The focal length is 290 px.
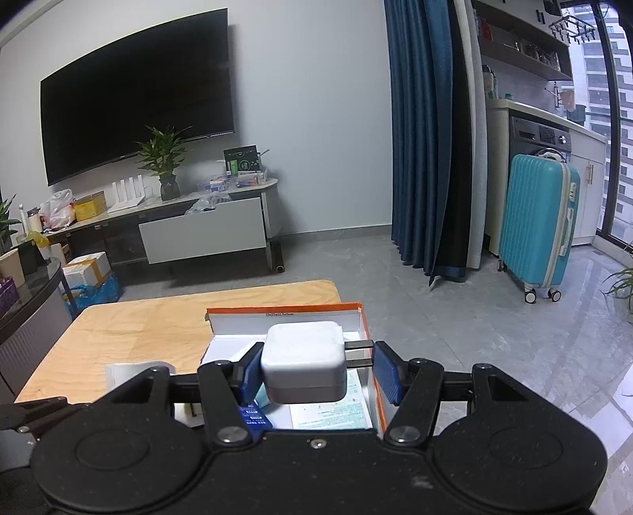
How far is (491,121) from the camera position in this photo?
3.695 feet

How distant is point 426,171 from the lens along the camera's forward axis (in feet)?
3.66

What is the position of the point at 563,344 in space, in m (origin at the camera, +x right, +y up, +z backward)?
(0.849, -0.225, -0.746)

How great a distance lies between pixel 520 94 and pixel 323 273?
74.10 inches

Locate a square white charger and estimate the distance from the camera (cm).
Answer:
(304, 363), 11.2 cm

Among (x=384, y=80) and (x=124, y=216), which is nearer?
(x=124, y=216)

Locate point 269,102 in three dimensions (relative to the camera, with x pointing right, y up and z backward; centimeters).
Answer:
(-25.6, 90.6, -130.9)

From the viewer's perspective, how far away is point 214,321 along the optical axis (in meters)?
0.39

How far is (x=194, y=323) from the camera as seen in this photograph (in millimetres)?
435

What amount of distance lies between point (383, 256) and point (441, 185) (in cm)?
54.9

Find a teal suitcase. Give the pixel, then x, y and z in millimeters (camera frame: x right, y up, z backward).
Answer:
(538,226), at (813, 197, -861)

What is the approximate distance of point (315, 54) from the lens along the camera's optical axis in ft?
3.95

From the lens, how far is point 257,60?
1.19 m

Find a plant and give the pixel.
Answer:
(162, 159)

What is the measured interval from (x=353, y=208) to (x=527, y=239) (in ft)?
3.15

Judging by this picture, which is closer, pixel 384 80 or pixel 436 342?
pixel 436 342

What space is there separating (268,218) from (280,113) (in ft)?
1.96

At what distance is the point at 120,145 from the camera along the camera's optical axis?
1.21 metres

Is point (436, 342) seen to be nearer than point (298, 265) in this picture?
Yes

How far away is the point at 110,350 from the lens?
1.219 feet
